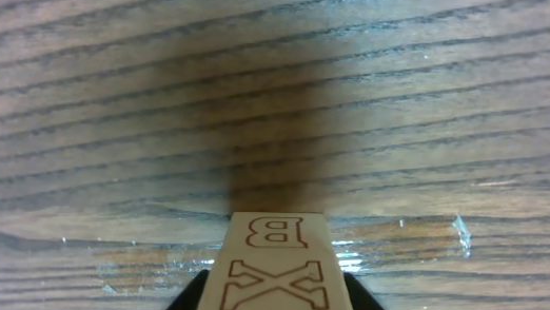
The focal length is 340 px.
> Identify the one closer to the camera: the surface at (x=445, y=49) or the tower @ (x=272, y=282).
the tower @ (x=272, y=282)
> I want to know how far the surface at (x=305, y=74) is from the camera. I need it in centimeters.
10.3 centimeters
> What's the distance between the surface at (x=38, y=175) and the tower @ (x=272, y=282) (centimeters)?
8.9 centimeters
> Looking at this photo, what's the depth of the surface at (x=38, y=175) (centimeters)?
11.4 centimeters
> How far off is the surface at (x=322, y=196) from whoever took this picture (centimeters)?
11.3 centimeters
